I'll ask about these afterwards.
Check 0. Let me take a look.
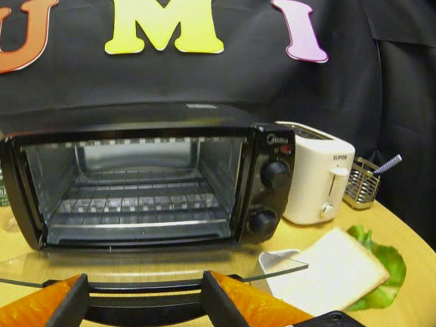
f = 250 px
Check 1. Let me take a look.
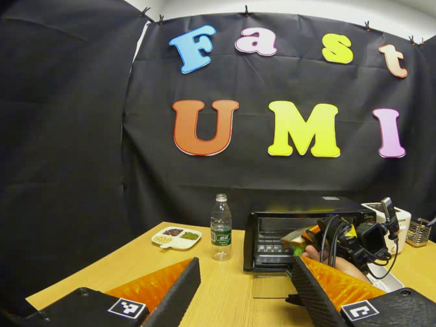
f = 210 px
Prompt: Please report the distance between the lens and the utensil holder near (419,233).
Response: 41.8 centimeters

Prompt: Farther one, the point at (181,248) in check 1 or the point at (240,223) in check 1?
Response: the point at (240,223) in check 1

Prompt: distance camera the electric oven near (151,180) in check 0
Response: 41.5 centimeters

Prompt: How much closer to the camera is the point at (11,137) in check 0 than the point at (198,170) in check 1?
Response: 74.6 centimeters

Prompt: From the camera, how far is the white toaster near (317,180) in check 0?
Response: 36.3 centimeters

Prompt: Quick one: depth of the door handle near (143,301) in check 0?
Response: 12.2 centimeters

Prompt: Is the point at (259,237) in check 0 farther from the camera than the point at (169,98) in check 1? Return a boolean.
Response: false

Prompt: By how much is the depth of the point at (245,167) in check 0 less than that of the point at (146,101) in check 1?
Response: 67.3 centimeters

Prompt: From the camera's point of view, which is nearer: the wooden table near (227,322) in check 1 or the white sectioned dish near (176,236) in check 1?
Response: the wooden table

